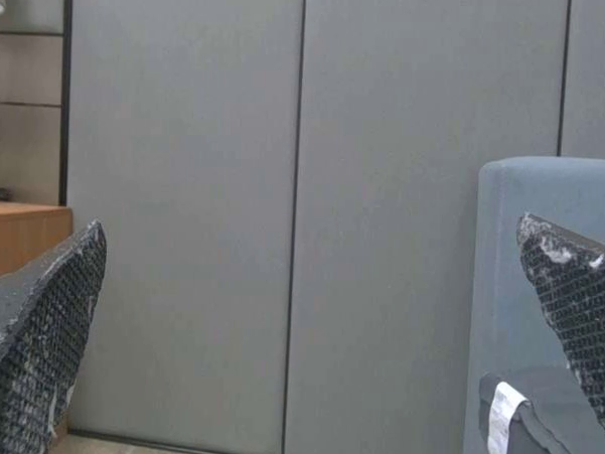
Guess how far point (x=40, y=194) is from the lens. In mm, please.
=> 1197 mm.
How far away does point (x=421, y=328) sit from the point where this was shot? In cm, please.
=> 117 cm.
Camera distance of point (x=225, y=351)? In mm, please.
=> 1212 mm.
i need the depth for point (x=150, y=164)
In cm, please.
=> 116 cm.
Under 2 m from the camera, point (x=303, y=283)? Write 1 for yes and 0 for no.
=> 1
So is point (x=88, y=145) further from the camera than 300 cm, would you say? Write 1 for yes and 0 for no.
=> 0
